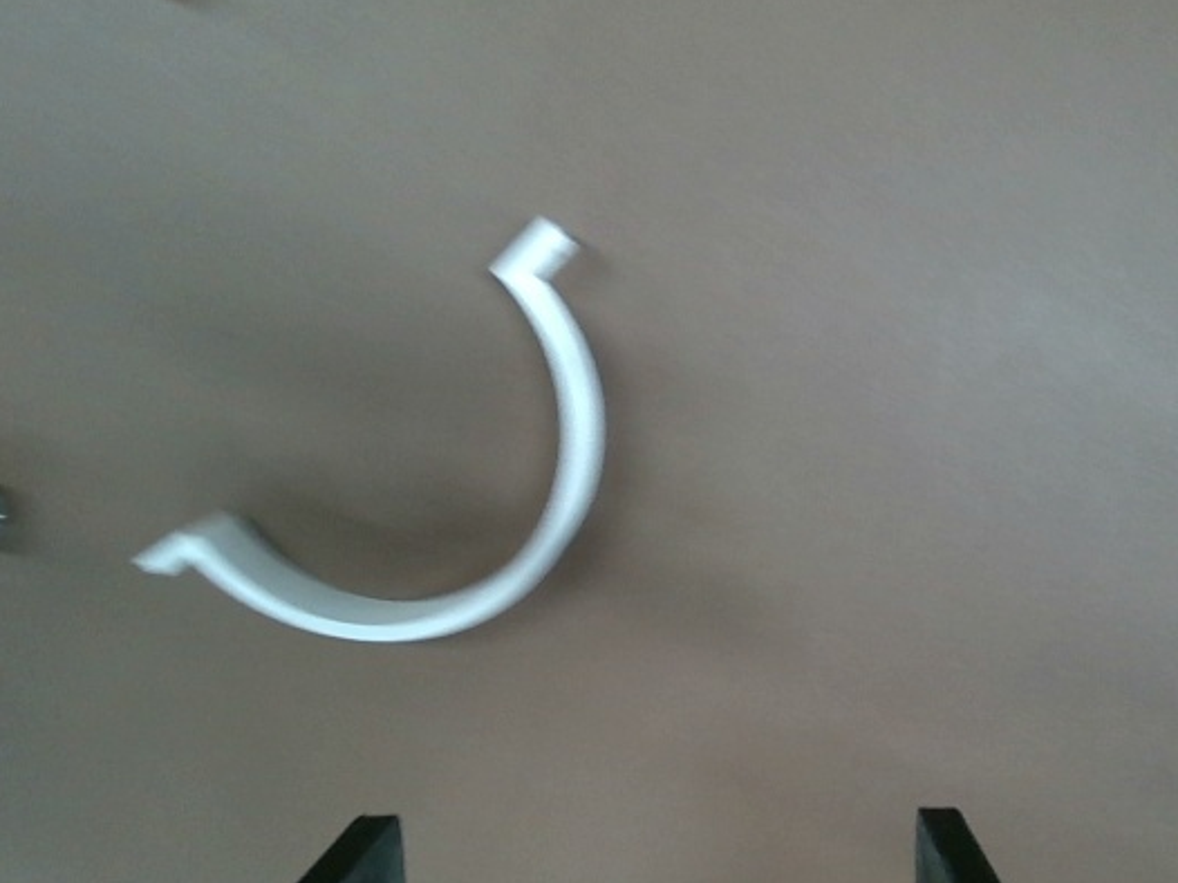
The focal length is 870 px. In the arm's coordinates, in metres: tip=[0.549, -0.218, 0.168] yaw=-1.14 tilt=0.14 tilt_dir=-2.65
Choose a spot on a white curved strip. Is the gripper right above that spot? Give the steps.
White curved strip: at (222, 547)
Spot straight below the gripper: (688, 559)
Offset right in the image ~ -0.171 m
Offset up in the image ~ 0.013 m
Image right, in the arm's axes = (cos(yaw), sin(yaw)) = (cos(-1.14), sin(-1.14)) = (0.418, -0.909)
Image up, in the arm's axes = (-sin(yaw), cos(yaw)) = (0.909, 0.418)
Move = offset right * image right + offset up * image up = -0.171 * (0.418, -0.909) + 0.013 * (0.909, 0.418) = (-0.060, 0.161) m
Target = tip + move = (0.549, -0.218) + (-0.060, 0.161) = (0.489, -0.057) m
Distance to move = sqrt((-0.060)**2 + 0.161**2) = 0.172 m
Lined up (within 0.02 m)? 0.172 >= 0.02, so no
